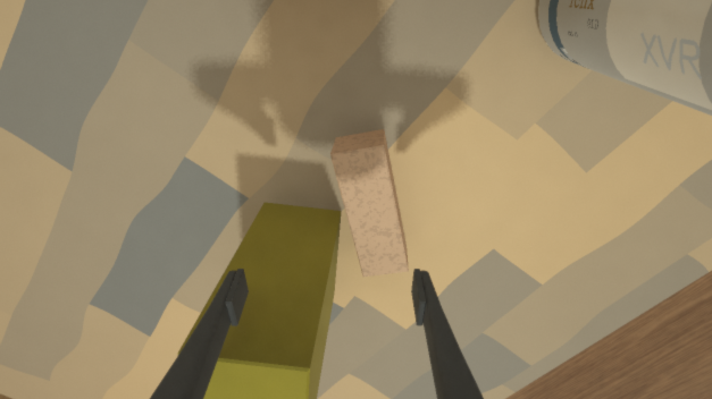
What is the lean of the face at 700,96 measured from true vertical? about 0°
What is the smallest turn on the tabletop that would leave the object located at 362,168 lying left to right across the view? about 78°
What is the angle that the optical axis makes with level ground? about 59°
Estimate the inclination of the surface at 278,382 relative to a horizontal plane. about 0°
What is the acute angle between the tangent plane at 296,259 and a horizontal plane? about 90°
